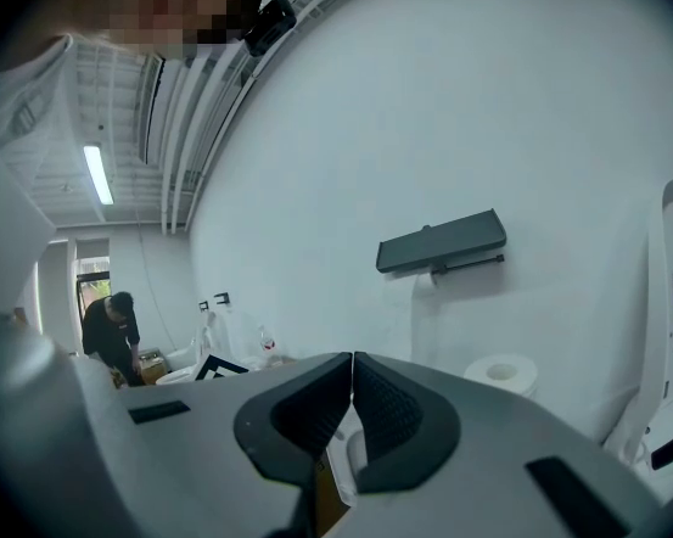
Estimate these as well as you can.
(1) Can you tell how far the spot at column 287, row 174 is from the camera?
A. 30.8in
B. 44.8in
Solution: A
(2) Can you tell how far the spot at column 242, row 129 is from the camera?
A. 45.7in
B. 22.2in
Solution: A
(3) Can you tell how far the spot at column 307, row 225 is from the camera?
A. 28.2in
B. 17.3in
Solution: A
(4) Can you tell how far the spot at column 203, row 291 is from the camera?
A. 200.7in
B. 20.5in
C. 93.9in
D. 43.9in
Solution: C
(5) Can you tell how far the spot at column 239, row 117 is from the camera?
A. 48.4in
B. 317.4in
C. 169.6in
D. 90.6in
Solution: A
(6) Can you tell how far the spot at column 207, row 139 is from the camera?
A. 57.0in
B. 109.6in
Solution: A
